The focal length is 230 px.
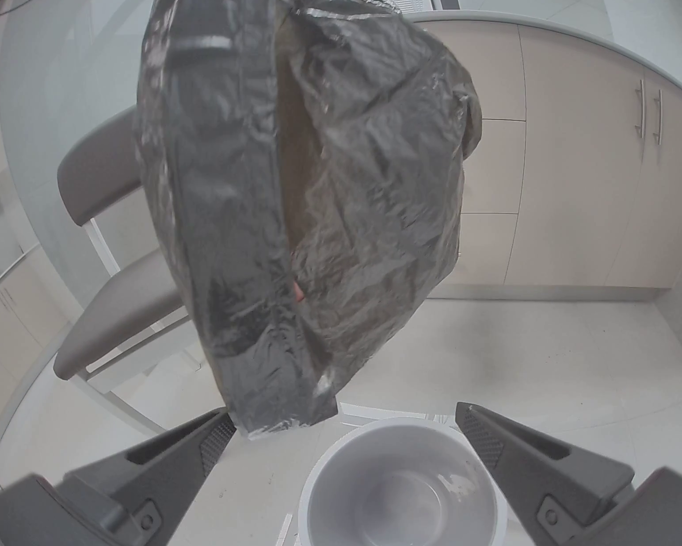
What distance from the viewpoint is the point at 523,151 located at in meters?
0.387

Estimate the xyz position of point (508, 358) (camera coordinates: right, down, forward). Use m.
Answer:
(0.450, 0.220, 0.496)

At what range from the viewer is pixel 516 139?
14.87 inches

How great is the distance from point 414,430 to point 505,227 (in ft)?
1.723

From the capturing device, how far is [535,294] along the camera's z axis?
621 millimetres

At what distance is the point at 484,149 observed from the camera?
0.418 meters

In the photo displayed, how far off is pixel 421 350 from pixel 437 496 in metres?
0.373

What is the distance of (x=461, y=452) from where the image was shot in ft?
0.677

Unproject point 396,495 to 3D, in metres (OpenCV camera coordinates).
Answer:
(0.102, 0.408, 0.299)

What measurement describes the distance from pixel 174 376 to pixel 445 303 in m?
1.020

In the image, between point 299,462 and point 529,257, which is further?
point 529,257

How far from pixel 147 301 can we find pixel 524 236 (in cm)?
77.4

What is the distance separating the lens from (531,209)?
0.448 metres

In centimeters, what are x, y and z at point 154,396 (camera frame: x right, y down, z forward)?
(-68.5, 42.9, 61.3)

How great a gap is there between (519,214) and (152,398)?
1279 millimetres

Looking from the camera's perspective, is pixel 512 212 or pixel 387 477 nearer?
pixel 387 477

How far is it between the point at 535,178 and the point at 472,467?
58.0 cm

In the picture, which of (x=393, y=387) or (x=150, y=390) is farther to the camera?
(x=150, y=390)

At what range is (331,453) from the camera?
0.210 m

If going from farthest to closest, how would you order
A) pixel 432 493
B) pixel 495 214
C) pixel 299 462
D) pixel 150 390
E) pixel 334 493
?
pixel 150 390
pixel 495 214
pixel 299 462
pixel 432 493
pixel 334 493

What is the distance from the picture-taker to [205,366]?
2.319 ft

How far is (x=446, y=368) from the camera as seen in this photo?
1.736 feet

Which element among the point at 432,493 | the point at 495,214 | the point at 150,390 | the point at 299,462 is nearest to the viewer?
the point at 432,493
